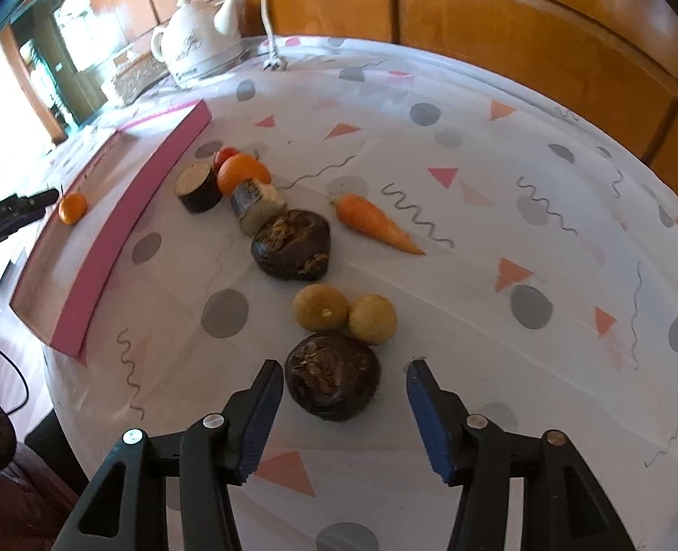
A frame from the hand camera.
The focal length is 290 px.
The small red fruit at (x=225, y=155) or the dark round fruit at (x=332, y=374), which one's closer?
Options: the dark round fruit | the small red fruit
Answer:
the dark round fruit
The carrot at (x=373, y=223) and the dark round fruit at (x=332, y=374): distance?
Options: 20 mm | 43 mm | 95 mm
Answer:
95 mm
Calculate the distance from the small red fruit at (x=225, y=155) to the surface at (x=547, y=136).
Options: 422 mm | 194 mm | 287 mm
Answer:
287 mm
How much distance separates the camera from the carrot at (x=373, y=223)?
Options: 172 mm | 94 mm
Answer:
172 mm
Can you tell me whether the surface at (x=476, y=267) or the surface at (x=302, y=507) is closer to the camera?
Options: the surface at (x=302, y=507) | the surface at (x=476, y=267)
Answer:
the surface at (x=302, y=507)
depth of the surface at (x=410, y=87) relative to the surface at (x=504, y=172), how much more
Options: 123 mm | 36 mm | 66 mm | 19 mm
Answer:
36 mm
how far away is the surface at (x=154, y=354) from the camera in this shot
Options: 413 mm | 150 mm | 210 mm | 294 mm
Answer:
150 mm
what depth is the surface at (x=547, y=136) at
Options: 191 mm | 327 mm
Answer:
191 mm
